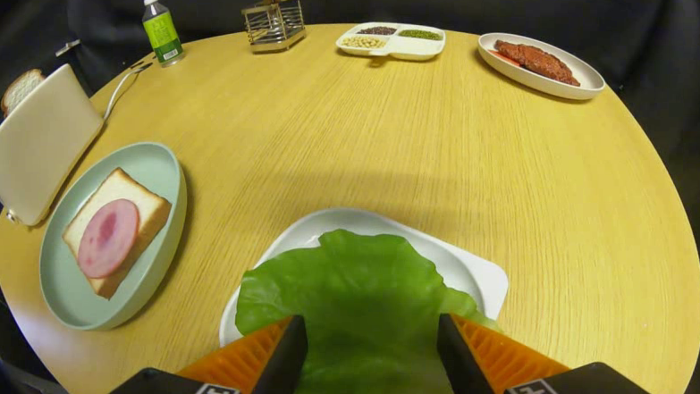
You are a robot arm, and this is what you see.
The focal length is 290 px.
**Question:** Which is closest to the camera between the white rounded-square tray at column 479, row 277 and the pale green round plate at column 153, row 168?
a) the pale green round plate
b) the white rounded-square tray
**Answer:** b)

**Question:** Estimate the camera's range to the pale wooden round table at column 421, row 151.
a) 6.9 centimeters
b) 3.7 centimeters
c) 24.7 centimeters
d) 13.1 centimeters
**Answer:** c)

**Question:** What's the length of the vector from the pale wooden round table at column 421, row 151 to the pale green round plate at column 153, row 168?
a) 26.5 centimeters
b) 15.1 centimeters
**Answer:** a)

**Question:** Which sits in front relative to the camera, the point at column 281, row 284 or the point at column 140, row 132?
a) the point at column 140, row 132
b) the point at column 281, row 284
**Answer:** b)

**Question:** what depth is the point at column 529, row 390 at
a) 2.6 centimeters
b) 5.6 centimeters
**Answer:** b)

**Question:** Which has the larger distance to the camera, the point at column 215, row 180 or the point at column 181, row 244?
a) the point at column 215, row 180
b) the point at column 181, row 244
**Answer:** a)

